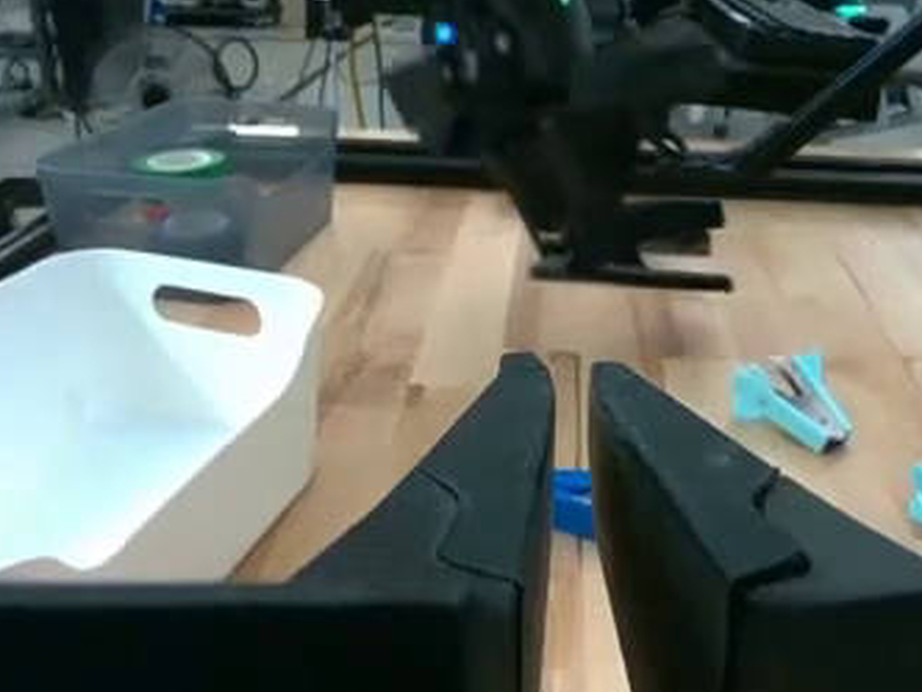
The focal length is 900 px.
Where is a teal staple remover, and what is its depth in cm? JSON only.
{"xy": [778, 384], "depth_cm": 47.0}
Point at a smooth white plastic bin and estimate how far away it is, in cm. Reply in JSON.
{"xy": [56, 440], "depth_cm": 38.6}
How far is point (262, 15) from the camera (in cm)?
386.1
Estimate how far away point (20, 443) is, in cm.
37.1
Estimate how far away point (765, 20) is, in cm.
77.5
